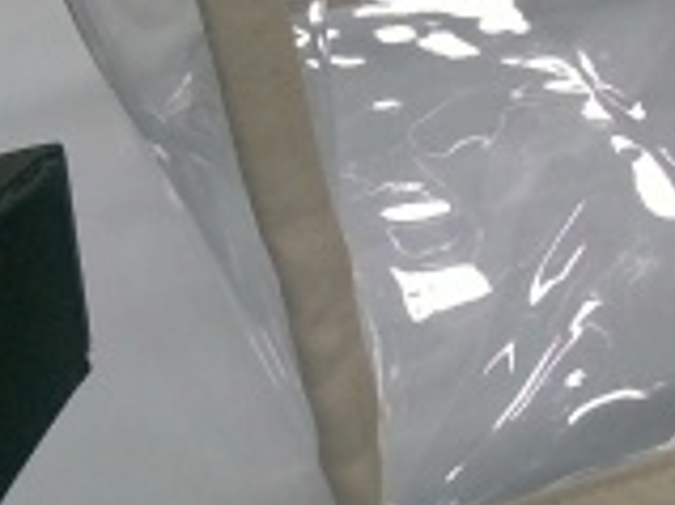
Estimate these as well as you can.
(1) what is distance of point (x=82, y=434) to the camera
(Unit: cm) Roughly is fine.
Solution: 19 centimeters
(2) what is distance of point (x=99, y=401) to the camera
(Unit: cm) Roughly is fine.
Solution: 20 centimeters
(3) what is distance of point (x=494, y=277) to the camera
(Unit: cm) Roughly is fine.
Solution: 21 centimeters
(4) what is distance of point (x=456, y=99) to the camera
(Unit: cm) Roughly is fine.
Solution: 27 centimeters
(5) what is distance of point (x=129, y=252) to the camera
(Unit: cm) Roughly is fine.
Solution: 24 centimeters
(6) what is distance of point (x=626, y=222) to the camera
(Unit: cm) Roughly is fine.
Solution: 22 centimeters
